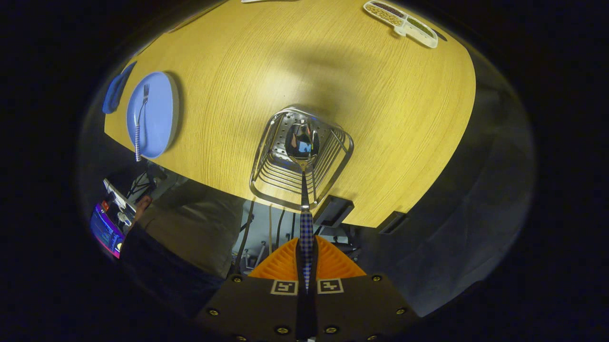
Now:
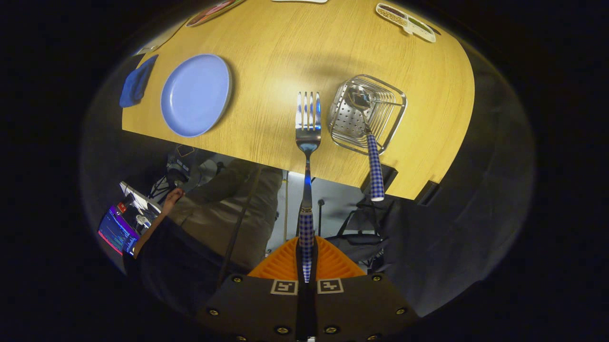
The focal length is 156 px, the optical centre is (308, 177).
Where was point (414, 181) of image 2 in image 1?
[376, 211]
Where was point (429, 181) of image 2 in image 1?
[394, 212]
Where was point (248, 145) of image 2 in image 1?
[199, 168]
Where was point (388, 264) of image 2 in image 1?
hidden
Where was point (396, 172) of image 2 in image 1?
[354, 205]
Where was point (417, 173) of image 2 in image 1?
[380, 204]
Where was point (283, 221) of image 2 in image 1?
[254, 226]
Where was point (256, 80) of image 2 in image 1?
[204, 100]
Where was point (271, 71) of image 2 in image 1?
[219, 89]
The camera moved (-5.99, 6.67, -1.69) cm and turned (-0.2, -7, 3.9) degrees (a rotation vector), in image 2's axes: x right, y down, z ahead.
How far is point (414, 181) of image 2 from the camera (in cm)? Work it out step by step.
In image 1: (376, 211)
Lens distortion: too large to triangulate
Depth by eye ≈ 31.9 cm
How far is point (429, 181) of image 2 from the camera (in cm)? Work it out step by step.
In image 1: (394, 212)
Lens distortion: too large to triangulate
Depth by eye ≈ 31.4 cm
